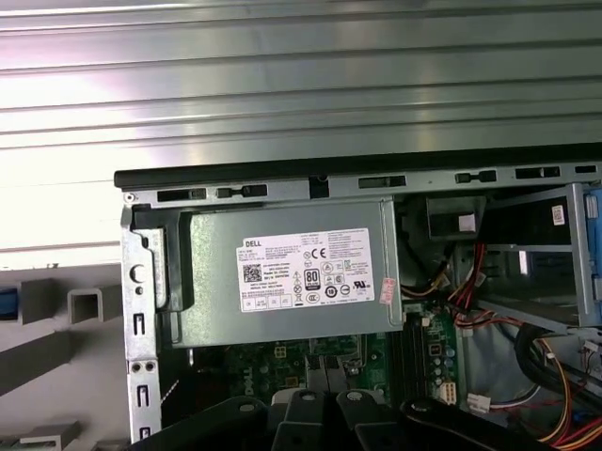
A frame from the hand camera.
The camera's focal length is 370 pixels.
> Is the camera closer to the power-supply box seen at [282, 272] than to the surface at [55, 336]? (Y/N)
Y
> What distance is the surface at [352, 404] from the camera at? Report lengths in inches.
4.3 inches
> Is the surface at [289, 192] more distant from the camera than 6 inches? (Y/N)
Y
> Could you estimate how far the surface at [38, 316] is from the camera? Report lengths in inches.
13.2 inches
> How far is the surface at [73, 263] from me, looking through this camera? Report lengths in inches.
14.4 inches
> Say the depth of the surface at [280, 115]. Report lengths in inches.
15.0 inches
> Based on this photo, what's the distance between the power-supply box seen at [282, 272] and the surface at [304, 95]? Report lengths in inches.
9.2 inches
